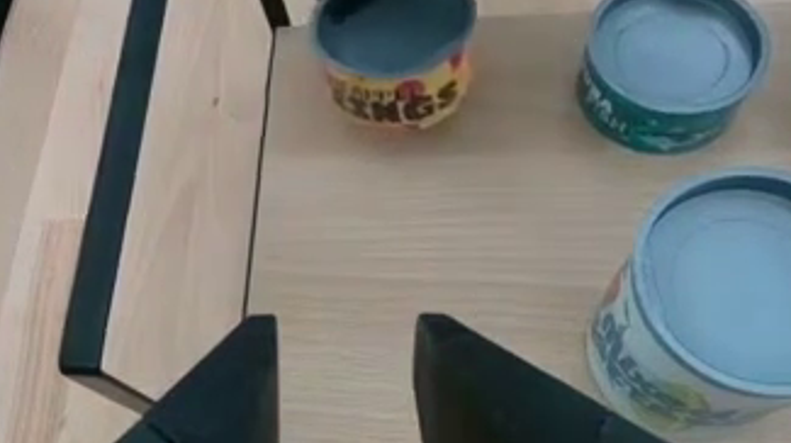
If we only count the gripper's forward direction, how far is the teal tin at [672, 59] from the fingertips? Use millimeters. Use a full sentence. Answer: In the gripper's forward direction, the gap from the tips to the teal tin measures 215 mm.
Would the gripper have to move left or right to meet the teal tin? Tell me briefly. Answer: The teal tin lies to the gripper's right.
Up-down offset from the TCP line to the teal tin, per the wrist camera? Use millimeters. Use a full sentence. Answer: Seen from the wrist camera, the teal tin sits off the gripper axis vertically, at 9 mm up.
